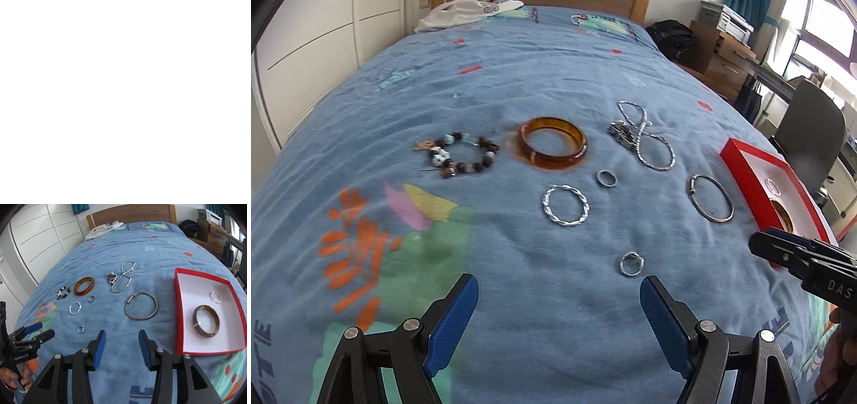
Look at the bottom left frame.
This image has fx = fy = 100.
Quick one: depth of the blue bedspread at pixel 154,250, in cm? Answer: about 37.5 centimetres
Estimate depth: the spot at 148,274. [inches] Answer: about 9.8 inches
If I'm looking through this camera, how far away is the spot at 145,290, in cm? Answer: about 21.7 centimetres
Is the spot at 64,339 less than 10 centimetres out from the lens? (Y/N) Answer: N
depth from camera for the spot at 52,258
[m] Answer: about 0.920 metres
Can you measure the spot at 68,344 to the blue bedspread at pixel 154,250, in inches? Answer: about 19.6 inches
